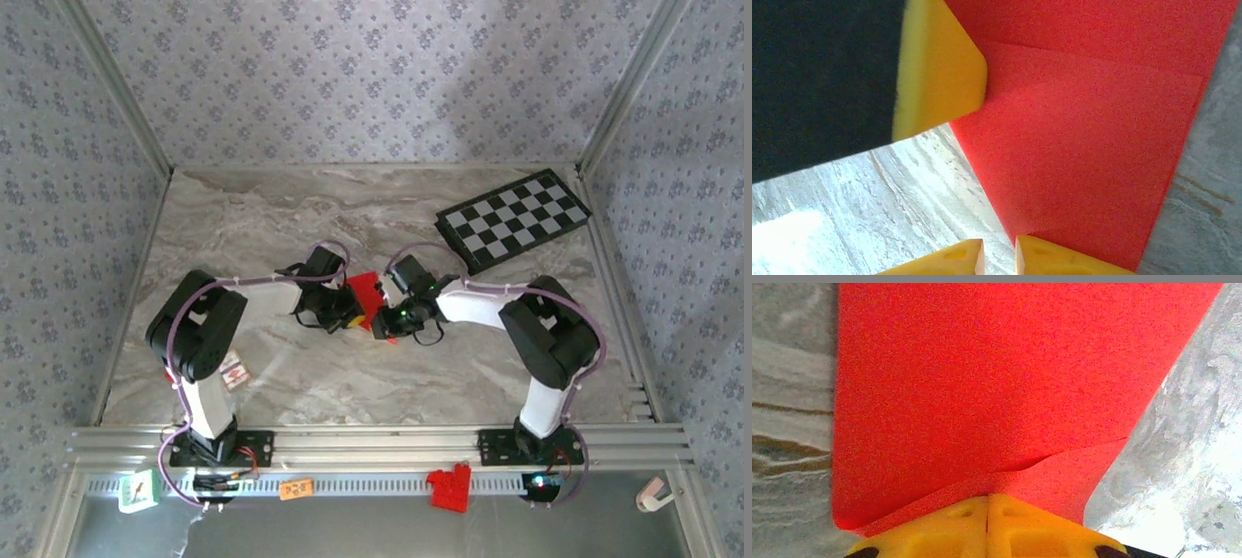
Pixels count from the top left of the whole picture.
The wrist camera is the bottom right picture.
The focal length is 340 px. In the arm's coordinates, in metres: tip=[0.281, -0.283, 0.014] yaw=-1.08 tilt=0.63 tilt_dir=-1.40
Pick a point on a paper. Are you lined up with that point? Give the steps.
Paper: pixel (992, 335)
Where the gripper would land if it went straight down: (981, 509)
Error right in the image ≈ 0.003 m
Error up in the image ≈ 0.054 m
Image right, in the arm's axes = (cos(yaw), sin(yaw)) = (cos(-1.08), sin(-1.08)) = (0.471, -0.882)
Image up, in the arm's axes = (-sin(yaw), cos(yaw)) = (0.882, 0.471)
Move = error right × image right + error up × image up = 0.003 × (0.471, -0.882) + 0.054 × (0.882, 0.471) = (0.049, 0.023) m
Goal = tip + move = (0.281, -0.283) + (0.049, 0.023) = (0.330, -0.260) m
Length of the move = √(0.049² + 0.023²) = 0.054 m
Lined up (within 0.02 m)? 0.054 ≥ 0.02, so no
